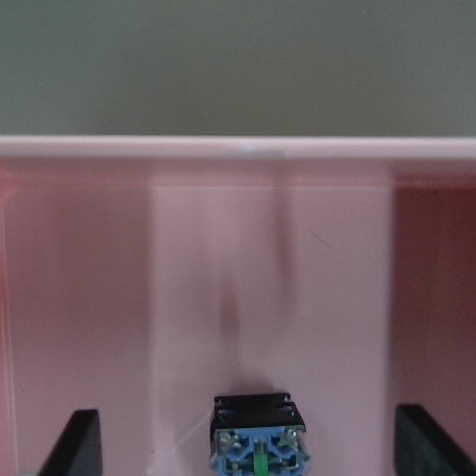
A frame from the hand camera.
> Measured only along the gripper's pointing direction, how far away from the fingertips is the button @ <257, 451>? Use cm. Number only.
1.2
> What's the planar correction from the current tool axis to the button @ <257, 451>? Use cm.
0.6 right / 1.8 down
